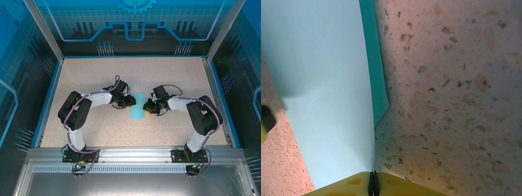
the sheet @ (321,72) lateral displacement relative to the gripper - 0.028 metres to the left
forward gap from the gripper tips along the tool axis to the sheet @ (321,72) - 0.034 metres
vertical aim offset for the sheet @ (321,72), gripper frame - 0.043 metres up
